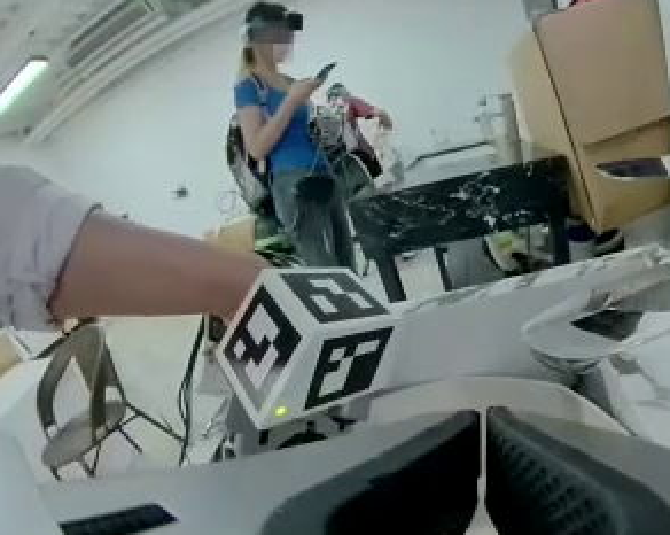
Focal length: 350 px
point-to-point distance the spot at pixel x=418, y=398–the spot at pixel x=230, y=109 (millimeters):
3898
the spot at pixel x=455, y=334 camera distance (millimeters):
350
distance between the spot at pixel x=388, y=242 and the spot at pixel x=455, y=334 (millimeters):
509
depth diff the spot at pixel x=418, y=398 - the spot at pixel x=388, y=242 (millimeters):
-464
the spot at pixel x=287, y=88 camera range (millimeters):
1467
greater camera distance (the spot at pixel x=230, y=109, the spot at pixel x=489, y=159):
spot at pixel x=230, y=109
